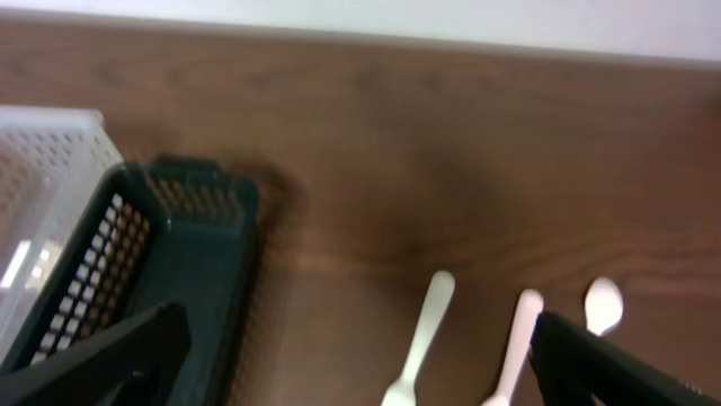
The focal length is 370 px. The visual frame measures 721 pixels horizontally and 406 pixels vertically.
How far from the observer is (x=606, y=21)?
47.8 centimetres

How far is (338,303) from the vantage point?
0.34 meters

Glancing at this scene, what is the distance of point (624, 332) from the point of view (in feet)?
1.11

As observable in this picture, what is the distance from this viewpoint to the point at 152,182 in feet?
1.03

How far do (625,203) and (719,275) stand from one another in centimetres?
10.6

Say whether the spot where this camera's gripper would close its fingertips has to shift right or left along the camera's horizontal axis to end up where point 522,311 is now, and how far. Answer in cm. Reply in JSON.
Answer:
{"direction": "right", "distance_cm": 15.5}

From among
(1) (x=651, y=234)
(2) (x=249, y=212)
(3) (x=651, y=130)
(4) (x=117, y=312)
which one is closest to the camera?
(2) (x=249, y=212)

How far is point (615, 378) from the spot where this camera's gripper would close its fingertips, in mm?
55

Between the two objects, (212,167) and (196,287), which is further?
(196,287)

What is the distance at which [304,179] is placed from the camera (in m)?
0.41

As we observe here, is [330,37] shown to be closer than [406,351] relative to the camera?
No

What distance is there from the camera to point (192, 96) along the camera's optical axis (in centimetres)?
45.7

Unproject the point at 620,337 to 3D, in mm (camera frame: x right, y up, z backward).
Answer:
(244, -126, -335)

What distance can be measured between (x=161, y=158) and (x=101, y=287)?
0.12 metres

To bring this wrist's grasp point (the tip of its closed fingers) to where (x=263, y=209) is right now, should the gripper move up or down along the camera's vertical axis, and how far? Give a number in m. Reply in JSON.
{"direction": "up", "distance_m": 0.027}

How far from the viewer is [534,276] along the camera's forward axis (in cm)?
36.1

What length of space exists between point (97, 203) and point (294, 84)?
0.898 feet

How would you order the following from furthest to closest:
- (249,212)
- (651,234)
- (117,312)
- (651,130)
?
(651,130)
(651,234)
(117,312)
(249,212)

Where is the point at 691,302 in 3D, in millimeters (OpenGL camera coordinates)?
(326, -99, -354)

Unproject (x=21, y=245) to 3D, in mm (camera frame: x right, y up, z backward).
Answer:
(-326, -43, -352)

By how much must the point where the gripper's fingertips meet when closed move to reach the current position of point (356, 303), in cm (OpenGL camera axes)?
(0.0, -6.1, -24.6)

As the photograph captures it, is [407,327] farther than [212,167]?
Yes

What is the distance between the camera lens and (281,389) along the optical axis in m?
0.30

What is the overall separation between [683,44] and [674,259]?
1.083ft

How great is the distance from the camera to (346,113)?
45.5cm

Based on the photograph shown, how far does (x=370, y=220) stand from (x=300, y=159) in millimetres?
109

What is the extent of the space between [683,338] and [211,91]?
1.874 ft
